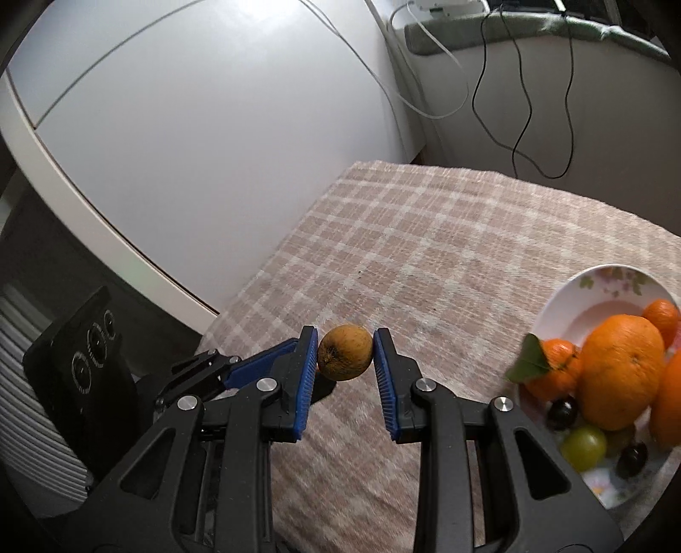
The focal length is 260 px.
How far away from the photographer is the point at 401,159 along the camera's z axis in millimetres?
571

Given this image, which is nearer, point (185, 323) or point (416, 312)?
point (416, 312)

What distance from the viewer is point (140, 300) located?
282 mm

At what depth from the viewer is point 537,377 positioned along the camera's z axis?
10.0 centimetres

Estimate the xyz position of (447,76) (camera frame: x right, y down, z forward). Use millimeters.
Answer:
(221, -402, 407)

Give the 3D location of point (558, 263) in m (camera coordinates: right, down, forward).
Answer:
(0.198, -0.004, 0.179)

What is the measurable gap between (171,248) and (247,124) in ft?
0.660

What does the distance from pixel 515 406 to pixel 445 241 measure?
21.4 centimetres

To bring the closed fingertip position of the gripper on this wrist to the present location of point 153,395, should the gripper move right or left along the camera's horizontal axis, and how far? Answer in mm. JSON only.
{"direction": "left", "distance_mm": 125}

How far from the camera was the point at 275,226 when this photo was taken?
40.1 cm

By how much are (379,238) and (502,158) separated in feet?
1.373

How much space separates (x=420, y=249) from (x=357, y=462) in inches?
8.25

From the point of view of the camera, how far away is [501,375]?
0.157 meters

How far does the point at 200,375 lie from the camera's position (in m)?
0.145

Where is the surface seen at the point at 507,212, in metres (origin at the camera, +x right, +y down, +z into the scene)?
(0.178, -0.060, 0.237)

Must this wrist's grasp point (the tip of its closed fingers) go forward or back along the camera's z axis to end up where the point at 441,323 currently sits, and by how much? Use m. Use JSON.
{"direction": "forward", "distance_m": 0.077}

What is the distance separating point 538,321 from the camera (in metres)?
0.137

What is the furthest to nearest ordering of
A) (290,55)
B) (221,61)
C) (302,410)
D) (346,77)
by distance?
(346,77)
(290,55)
(221,61)
(302,410)

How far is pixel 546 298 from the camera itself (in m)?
0.170

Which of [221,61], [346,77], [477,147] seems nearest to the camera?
[221,61]

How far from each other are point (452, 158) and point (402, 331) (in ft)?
1.804

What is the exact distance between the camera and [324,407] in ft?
0.664

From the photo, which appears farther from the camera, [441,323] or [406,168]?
[406,168]

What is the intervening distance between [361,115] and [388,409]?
51.1cm

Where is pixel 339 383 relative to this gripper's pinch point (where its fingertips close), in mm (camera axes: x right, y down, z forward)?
(-4, 64, 83)

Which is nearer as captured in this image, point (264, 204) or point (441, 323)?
point (441, 323)

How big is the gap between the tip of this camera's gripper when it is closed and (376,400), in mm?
94
